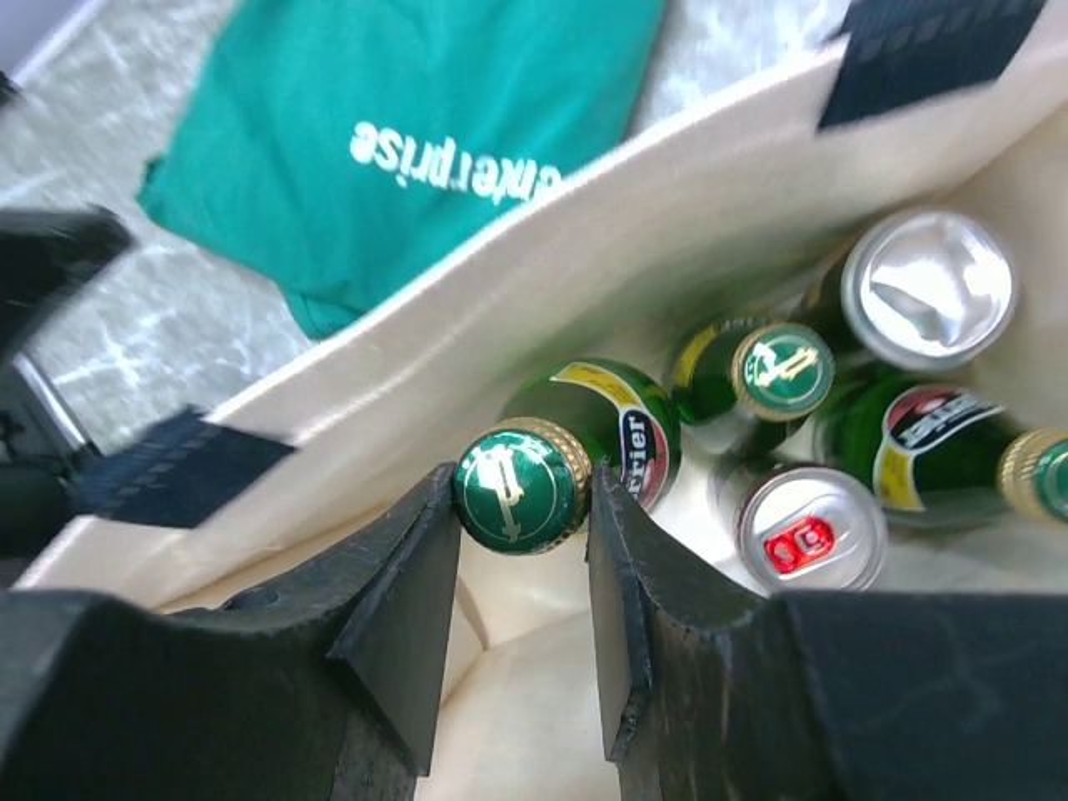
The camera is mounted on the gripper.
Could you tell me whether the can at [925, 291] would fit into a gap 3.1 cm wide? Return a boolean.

False

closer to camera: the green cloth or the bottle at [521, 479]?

The bottle.

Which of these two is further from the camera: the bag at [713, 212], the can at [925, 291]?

The can.

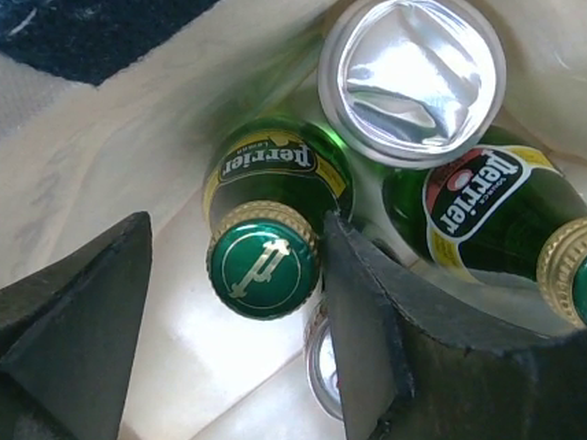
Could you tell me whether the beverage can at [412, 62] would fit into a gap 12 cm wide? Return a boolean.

True

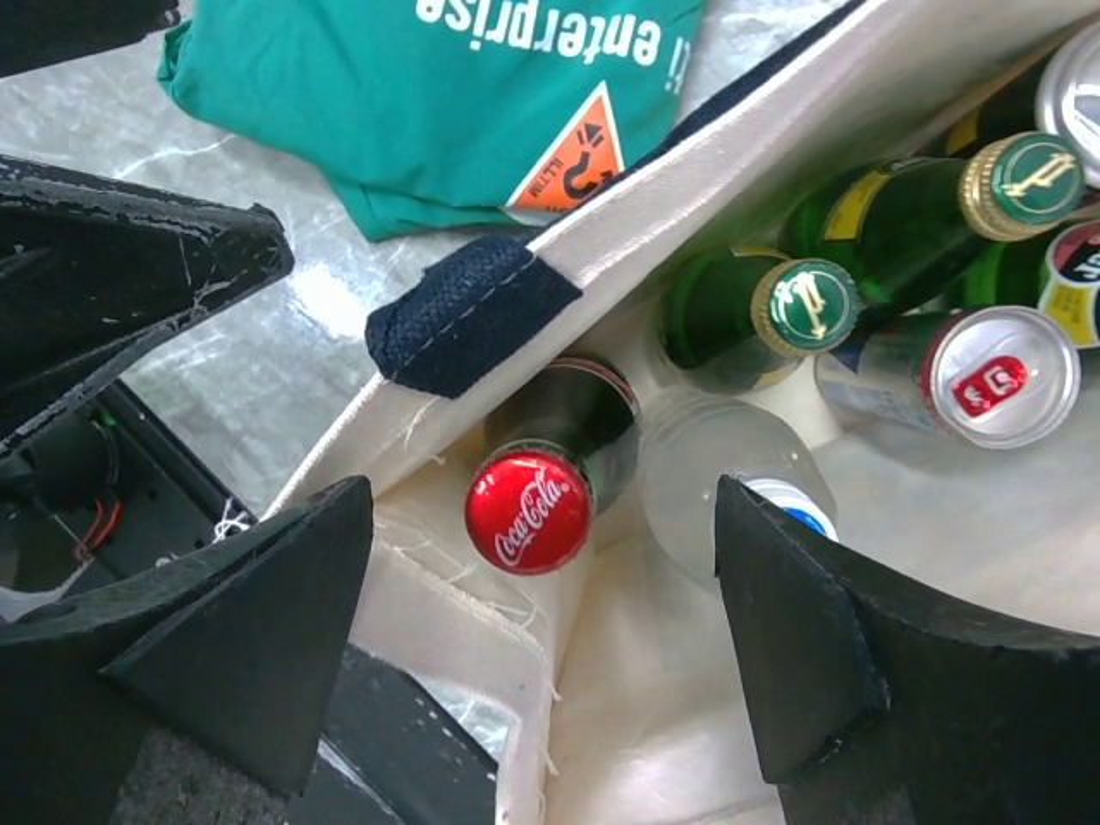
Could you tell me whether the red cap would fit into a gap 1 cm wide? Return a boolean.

False

